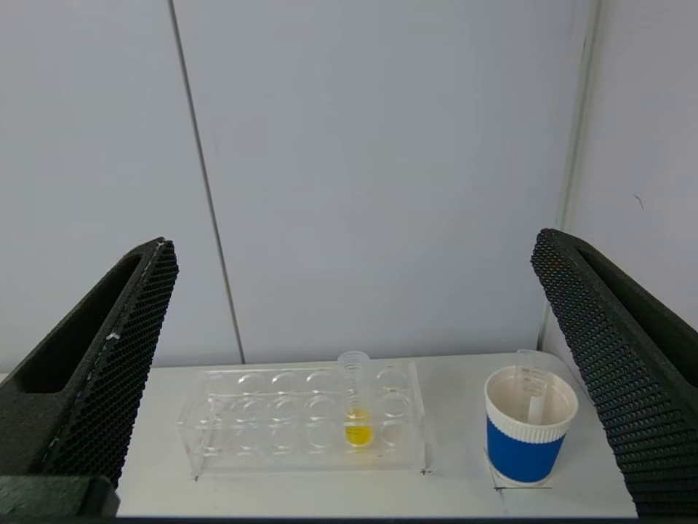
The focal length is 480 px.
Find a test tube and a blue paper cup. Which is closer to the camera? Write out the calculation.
Test tube: pixel (355, 361), depth ≈ 53.3 cm
Blue paper cup: pixel (523, 445), depth ≈ 40.6 cm
Comparison: 40.6 < 53.3
Answer: blue paper cup
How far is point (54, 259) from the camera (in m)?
0.586
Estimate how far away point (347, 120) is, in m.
0.496
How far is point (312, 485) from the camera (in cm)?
46.3
